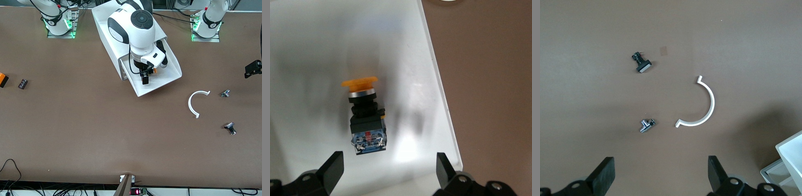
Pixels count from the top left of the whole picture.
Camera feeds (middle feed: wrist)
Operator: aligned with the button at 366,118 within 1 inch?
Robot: No
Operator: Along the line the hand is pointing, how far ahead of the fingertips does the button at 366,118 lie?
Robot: Around 0.013 meters
